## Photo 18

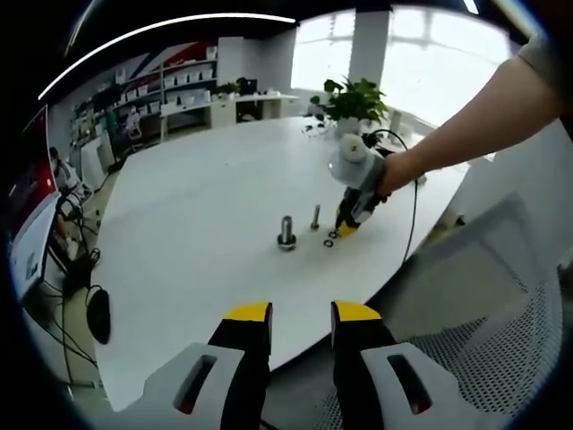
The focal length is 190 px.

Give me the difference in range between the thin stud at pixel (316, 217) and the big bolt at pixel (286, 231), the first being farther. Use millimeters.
59
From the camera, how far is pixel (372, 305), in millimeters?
274
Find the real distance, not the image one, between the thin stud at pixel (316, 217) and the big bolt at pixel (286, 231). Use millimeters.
86
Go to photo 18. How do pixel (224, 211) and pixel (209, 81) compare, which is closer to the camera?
pixel (224, 211)
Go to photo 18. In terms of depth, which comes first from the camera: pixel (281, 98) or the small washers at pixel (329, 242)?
small washers at pixel (329, 242)
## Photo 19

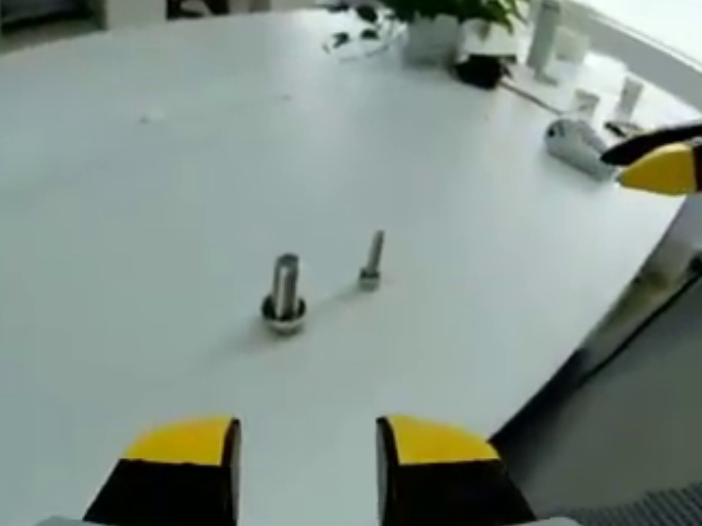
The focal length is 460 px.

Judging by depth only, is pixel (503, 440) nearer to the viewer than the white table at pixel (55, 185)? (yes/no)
yes
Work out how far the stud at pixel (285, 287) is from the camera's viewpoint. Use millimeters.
339
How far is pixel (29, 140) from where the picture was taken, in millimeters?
517
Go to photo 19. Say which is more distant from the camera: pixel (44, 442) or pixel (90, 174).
pixel (90, 174)
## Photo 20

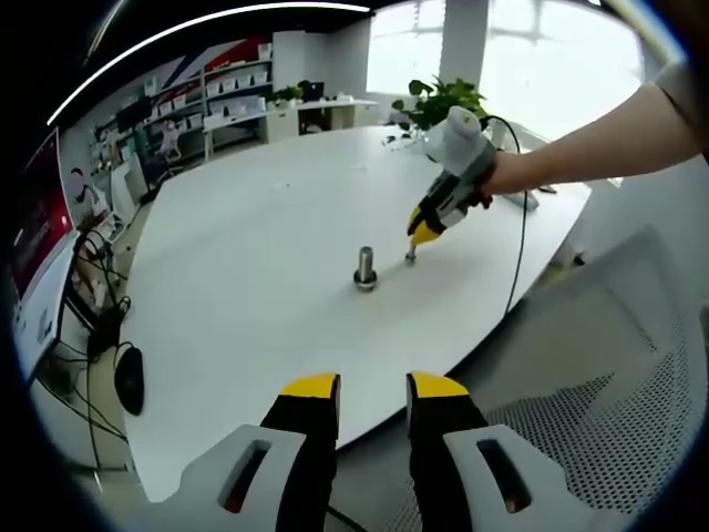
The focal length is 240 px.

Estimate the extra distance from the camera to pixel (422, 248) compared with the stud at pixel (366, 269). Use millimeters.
96
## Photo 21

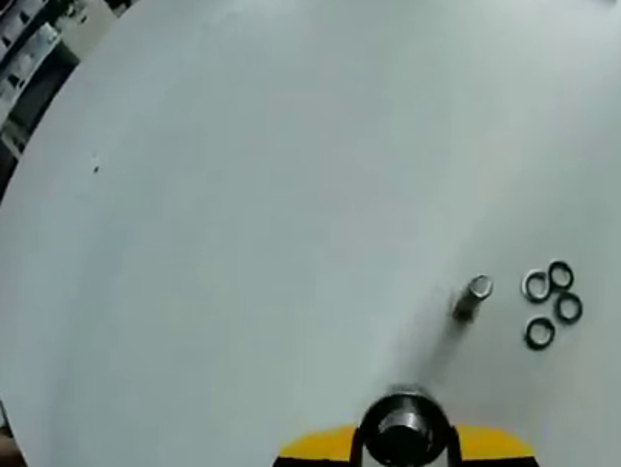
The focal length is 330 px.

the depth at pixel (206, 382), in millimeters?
197
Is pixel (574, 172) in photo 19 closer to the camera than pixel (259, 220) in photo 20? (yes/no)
no
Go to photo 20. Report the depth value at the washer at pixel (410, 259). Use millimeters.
391
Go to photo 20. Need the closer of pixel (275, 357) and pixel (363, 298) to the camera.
pixel (275, 357)
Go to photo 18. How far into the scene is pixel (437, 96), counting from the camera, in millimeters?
1515
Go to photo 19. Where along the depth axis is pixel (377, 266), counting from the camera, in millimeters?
415
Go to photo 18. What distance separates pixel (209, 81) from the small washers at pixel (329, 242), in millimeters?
5451
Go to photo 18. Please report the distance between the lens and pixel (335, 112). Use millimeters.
857
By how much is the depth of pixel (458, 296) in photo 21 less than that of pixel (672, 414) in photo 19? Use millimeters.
173
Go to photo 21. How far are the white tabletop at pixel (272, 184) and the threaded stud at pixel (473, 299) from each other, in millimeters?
155
